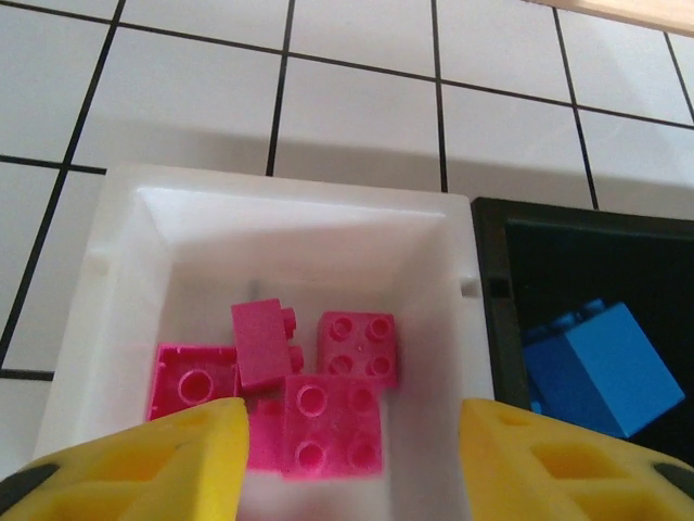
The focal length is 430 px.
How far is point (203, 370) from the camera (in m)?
0.17
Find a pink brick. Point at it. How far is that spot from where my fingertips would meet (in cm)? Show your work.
Where the fingertips would meet: at (351, 419), depth ≈ 9.4 cm
Pink brick: at (358, 342), depth ≈ 18.2 cm
Forward = object depth − fingertip depth = 18.2 − 9.4 = 8.8 cm
Right of the fingertips ≈ 0.4 cm
Down from the fingertips ≈ -0.1 cm
Straight-line distance = √(forward² + right² + down²) = √(8.8² + 0.4² + (-0.1)²) = 8.8 cm
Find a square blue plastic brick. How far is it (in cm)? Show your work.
Pixel: (601, 379)
Opposite edges: (546, 408), (655, 353)
Span in pixels = √((655 − 546)² + (408 − 353)²) = 122 px
True span ≈ 4.5 cm
Distance from the camera = focal length × true span ÷ span in pixels = 430 × 4.5 ÷ 122 = 15.9 cm
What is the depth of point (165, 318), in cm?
18.0
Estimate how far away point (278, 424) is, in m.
0.15
